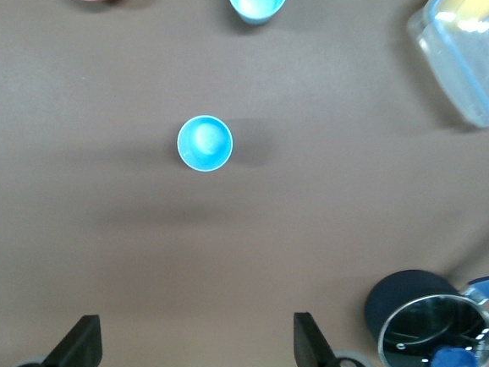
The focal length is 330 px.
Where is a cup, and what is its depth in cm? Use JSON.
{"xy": [204, 141], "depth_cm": 50.9}
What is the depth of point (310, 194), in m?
0.53
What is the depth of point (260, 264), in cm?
57.4
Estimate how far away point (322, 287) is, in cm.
57.6
